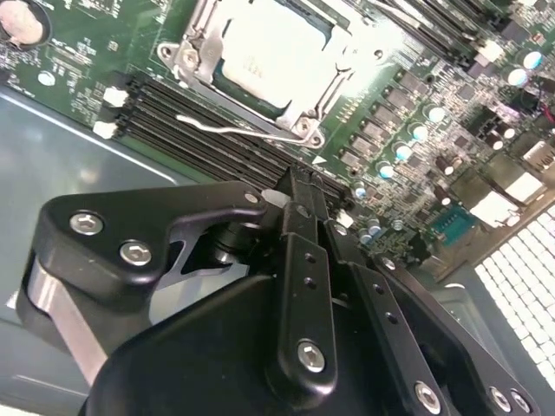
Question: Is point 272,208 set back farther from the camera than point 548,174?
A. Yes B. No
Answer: B.

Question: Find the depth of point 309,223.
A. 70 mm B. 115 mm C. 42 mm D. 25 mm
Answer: B.

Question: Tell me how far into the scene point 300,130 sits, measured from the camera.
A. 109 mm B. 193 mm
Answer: B.

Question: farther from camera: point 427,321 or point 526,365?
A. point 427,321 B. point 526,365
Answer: B.

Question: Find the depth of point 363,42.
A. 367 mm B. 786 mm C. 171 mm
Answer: C.

